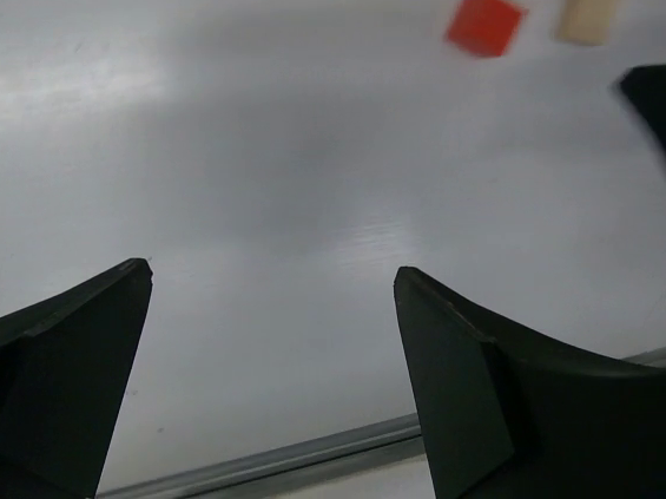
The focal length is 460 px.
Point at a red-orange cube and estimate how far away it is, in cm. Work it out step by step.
Position in the image: (486, 21)
Endpoints: (459, 9), (513, 36)
Apparent span = sqrt((513 - 459)^2 + (36 - 9)^2) = 60 px
Actual span ≈ 3.9 cm
Depth = focal length * actual span / apparent span = 460 * 3.9 / 60 = 29.9 cm
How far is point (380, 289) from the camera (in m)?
0.359
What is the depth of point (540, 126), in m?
0.351
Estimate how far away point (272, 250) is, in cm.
33.1
